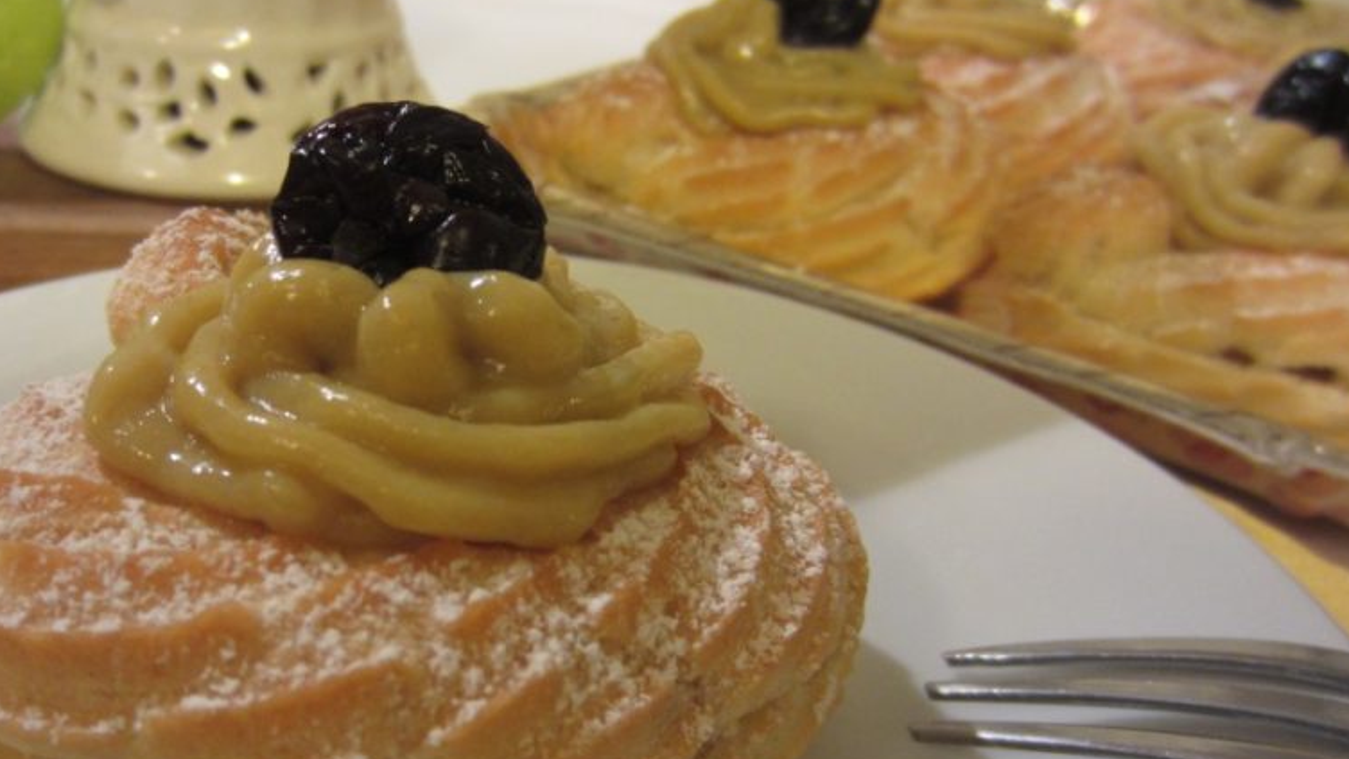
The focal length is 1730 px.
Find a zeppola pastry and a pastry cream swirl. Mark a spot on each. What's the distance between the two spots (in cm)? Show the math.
Zeppola pastry: at (372, 567), depth ≈ 14.7 cm
Pastry cream swirl: at (400, 402), depth ≈ 15.0 cm
Gap in the image plane ≈ 1.4 cm
Depth gap = 15.0 - 14.7 = 0.3 cm
Total distance = √(gap in the image plane² + depth gap²) = √(1.4² + 0.3²) = 1.4 cm
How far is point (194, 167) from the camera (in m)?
0.317
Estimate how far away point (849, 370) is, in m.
0.235
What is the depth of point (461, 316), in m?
0.152
